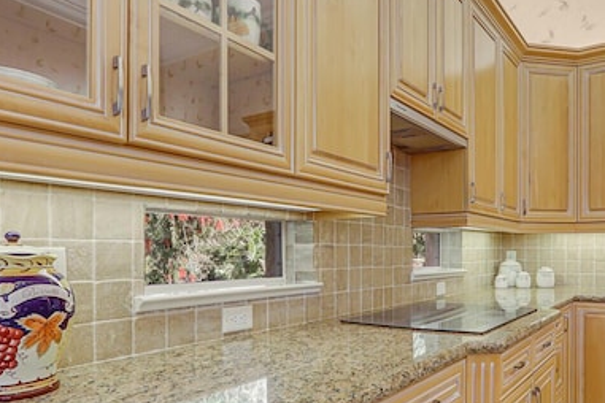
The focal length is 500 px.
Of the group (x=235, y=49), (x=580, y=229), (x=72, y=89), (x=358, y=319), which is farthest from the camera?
(x=580, y=229)

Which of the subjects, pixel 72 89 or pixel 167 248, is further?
pixel 167 248

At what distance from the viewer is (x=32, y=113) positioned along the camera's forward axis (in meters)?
0.82

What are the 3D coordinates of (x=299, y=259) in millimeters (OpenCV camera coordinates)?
(-6, 213, 1806)

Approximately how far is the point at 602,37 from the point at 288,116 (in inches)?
115

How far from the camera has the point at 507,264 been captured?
3267mm

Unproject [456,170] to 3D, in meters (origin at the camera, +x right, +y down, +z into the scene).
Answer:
(0.73, -0.15, 2.29)

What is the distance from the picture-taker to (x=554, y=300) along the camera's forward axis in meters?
2.54

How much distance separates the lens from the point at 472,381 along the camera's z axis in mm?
1440

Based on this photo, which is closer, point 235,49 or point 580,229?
point 235,49

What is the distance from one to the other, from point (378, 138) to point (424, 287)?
1137 millimetres

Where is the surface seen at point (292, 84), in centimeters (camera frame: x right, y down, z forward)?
(-2, -30, 132)

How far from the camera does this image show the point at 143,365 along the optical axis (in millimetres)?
1175

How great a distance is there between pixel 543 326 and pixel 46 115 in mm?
1840

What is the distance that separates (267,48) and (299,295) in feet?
2.81

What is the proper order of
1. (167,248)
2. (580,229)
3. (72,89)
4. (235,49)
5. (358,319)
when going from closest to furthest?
(72,89), (235,49), (167,248), (358,319), (580,229)

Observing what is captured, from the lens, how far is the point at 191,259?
150 centimetres

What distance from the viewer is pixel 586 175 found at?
9.95ft

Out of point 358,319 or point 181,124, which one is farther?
point 358,319

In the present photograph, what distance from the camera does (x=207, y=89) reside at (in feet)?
3.67

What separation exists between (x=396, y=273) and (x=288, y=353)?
1066mm

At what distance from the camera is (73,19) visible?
90 centimetres

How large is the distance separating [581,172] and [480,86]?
1.17 m
